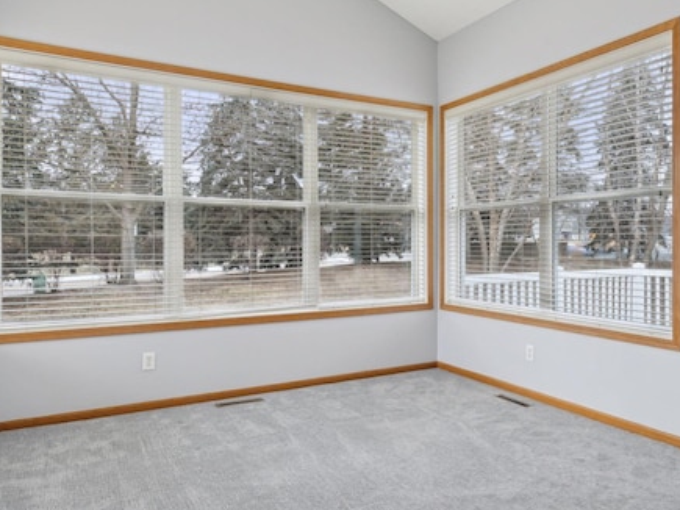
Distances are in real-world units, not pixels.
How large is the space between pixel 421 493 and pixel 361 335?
86.6 inches

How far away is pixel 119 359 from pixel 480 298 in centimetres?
277

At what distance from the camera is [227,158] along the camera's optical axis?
415cm

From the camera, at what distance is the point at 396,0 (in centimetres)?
459

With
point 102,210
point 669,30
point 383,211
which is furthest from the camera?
point 383,211

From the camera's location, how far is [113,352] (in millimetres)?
3794

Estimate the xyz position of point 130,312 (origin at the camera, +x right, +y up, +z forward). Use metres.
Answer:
(-1.42, -0.39, 3.90)

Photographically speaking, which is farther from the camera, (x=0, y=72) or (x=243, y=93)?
(x=243, y=93)

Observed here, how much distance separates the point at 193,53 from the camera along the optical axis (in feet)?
13.1

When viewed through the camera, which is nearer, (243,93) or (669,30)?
(669,30)

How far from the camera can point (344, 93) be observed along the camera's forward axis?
4539 millimetres

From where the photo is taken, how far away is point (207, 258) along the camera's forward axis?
4121 millimetres

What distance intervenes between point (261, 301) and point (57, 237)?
4.75 ft

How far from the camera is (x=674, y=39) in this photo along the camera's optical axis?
3.00m

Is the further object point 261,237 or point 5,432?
point 261,237

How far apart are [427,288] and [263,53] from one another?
2385 millimetres

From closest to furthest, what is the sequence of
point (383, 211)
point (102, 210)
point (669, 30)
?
point (669, 30) < point (102, 210) < point (383, 211)

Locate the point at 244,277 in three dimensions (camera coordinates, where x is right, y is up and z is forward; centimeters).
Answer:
(-71, -17, 426)

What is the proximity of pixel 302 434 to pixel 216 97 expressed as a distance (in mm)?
2429

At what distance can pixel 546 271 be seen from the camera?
394cm

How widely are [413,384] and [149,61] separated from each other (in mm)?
3034

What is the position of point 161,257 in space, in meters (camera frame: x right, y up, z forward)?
(-1.23, -0.02, 3.97)

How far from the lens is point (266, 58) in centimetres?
424
